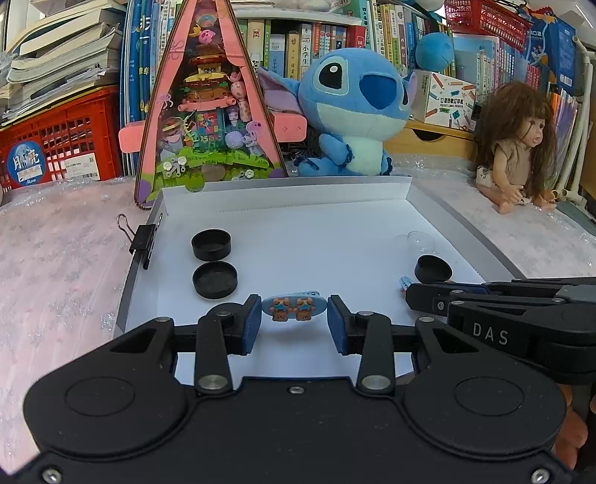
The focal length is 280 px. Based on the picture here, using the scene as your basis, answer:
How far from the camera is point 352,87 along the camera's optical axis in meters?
0.266

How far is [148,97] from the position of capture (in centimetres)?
31.0

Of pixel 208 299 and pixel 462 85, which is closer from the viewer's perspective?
pixel 208 299

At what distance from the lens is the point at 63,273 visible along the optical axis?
18.4 cm

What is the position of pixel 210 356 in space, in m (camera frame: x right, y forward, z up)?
(-0.024, 0.070, -0.034)

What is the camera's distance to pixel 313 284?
0.687 feet

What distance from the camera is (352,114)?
28.2cm

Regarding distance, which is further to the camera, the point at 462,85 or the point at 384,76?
the point at 462,85

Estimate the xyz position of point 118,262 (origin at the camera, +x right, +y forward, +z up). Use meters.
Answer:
(-0.156, 0.207, -0.024)

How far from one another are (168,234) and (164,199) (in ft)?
0.153

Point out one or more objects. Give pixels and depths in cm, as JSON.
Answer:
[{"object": "binder clip", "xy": [143, 240], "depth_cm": 18.5}]

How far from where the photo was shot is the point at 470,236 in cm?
24.4

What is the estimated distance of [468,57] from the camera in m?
0.388

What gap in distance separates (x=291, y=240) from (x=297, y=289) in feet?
0.198

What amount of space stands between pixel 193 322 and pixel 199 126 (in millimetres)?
208

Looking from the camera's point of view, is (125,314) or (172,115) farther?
(172,115)

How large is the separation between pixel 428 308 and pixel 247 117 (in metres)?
0.246

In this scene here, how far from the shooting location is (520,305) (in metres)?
0.089
